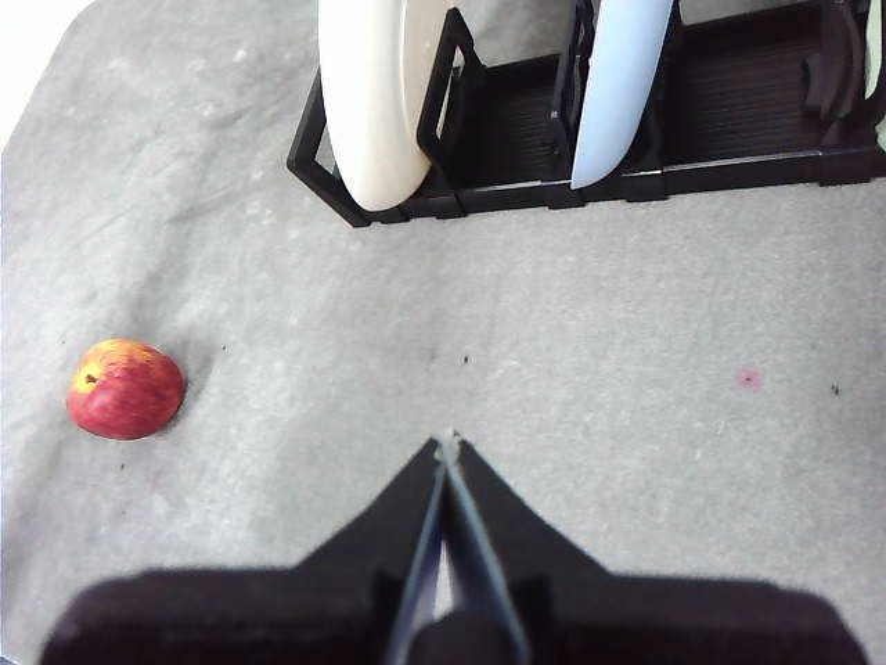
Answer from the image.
**Question:** how far ahead of the gripper tips is the apple along its axis
(Unit: mm)
**Answer:** 293 millimetres

**Question:** quick check: the apple left or right of the tool tip
**Answer:** left

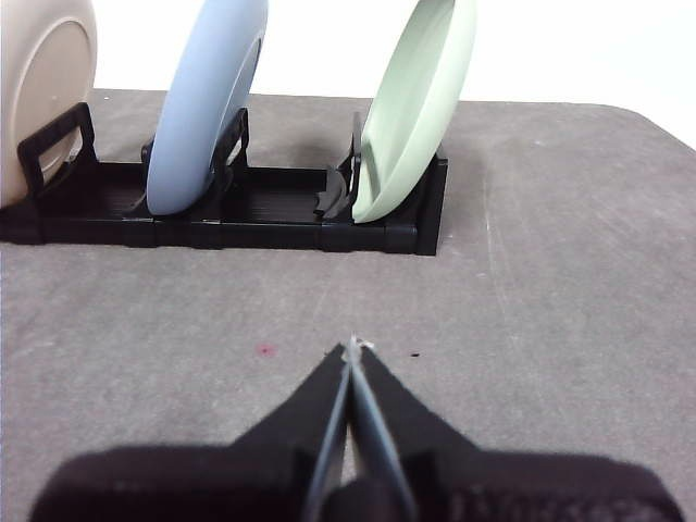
**Question:** how far ahead of the gripper tips is the plate at (213, 78) along its axis
(Unit: mm)
**Answer:** 210 millimetres

**Question:** quick check: the rack at (255, 207) left or right of the tool tip
**Answer:** left

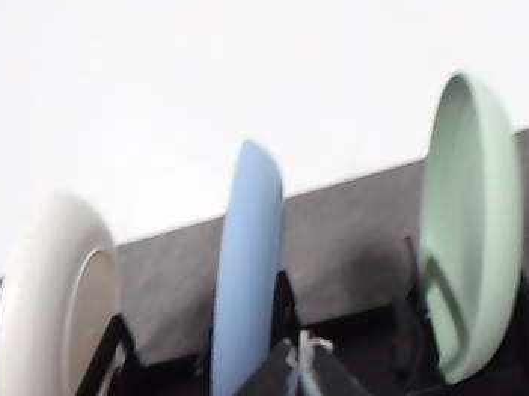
**Question:** how far ahead of the gripper tips is the blue plate at (250, 256) along its axis
(Unit: mm)
**Answer:** 237 millimetres

**Question:** quick check: the blue plate at (250, 256) left or right of the tool tip
**Answer:** left

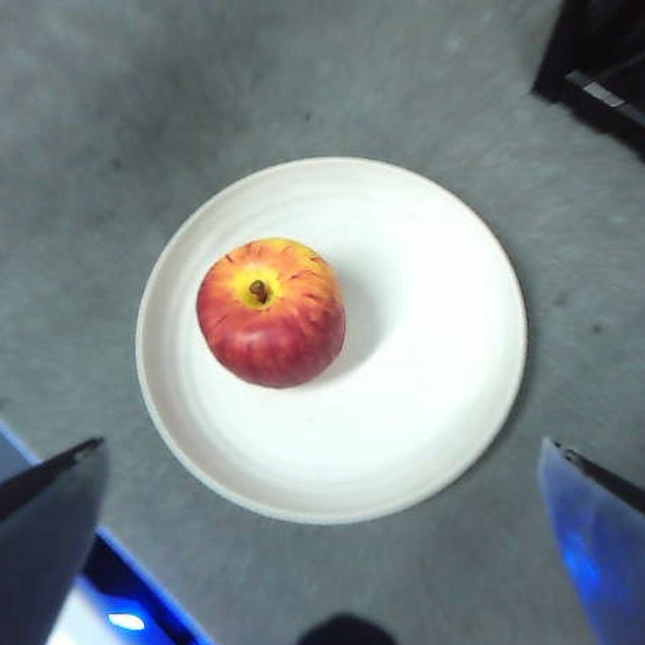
**Question:** how far ahead of the gripper tips is the apple along its axis
(Unit: mm)
**Answer:** 166 millimetres

**Question:** quick check: the apple left or right of the tool tip
**Answer:** left

